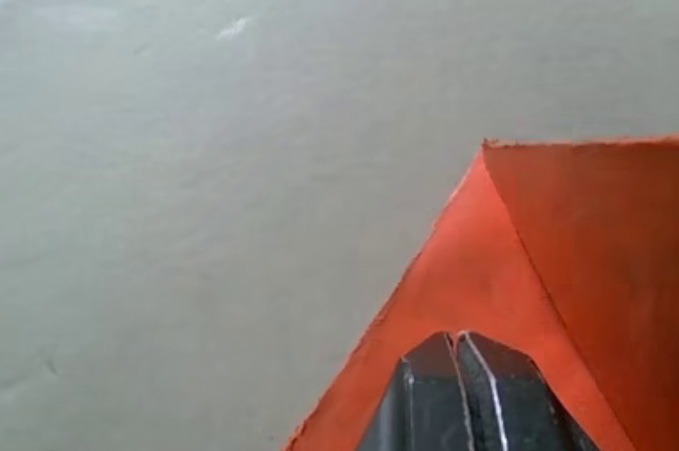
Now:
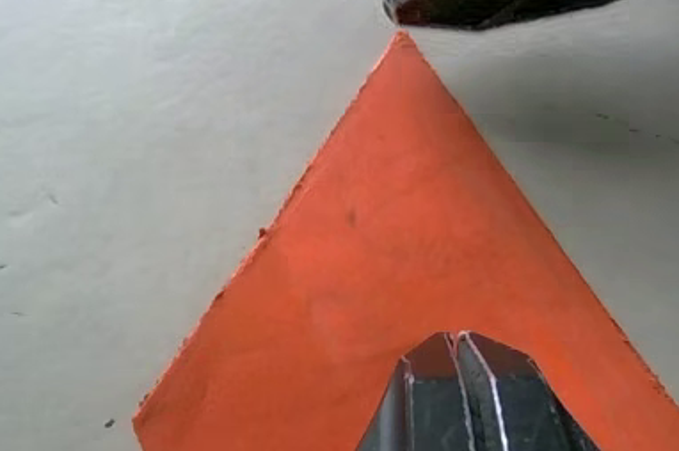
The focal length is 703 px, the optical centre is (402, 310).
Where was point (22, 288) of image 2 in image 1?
out of view
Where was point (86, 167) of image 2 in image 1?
[91, 325]
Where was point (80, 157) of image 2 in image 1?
[86, 310]
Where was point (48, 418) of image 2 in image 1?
out of view
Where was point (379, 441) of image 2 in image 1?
on the gripper
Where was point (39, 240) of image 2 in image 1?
[31, 422]
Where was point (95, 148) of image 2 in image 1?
[103, 299]
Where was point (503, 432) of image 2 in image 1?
on the gripper
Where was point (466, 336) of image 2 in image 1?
on the gripper
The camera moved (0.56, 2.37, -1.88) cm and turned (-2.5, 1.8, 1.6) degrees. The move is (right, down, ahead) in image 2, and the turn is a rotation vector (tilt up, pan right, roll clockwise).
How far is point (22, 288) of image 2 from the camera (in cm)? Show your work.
In image 1: out of view, so can't triangulate
Depth ≈ 10.6 cm
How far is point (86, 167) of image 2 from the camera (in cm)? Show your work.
In image 1: (91, 325)
Lens distortion: small
With the camera's turn undone = (91, 325) rotated by (2.5, -1.8, -1.6) degrees = (64, 303)
Shift in y = 303 − 167 = 136 px
Pixels from centre = 303 − 310 = -7 px
Depth = (focal length × move down − pixels from centre × move ahead) / shift = (703 × 2.37 − (-7) × (-1.88)) / 136 = (1666.11 − 13.16) / 136 = 1652.95 / 136 = 12.2 cm
